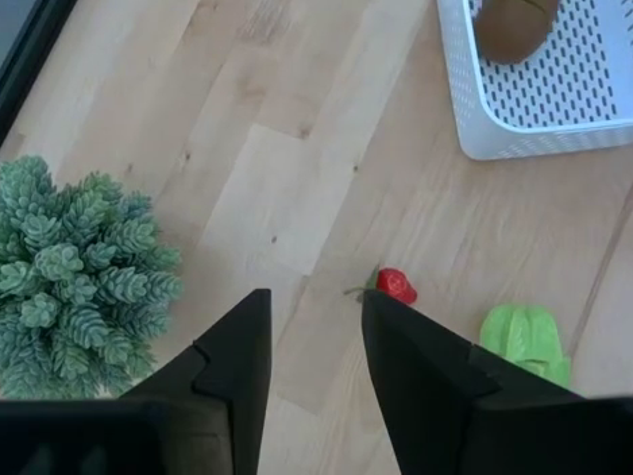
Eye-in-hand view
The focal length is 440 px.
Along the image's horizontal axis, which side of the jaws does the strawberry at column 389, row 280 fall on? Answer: right
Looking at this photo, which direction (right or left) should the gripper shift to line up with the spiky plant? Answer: left
